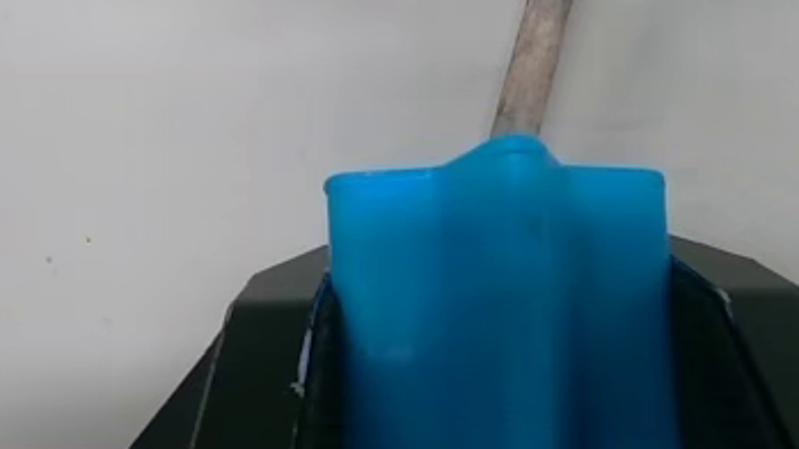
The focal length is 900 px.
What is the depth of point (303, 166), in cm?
10.5
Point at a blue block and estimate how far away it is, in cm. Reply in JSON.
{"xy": [500, 276], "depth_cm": 7.8}
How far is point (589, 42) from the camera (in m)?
0.11
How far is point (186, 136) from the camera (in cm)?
10.6
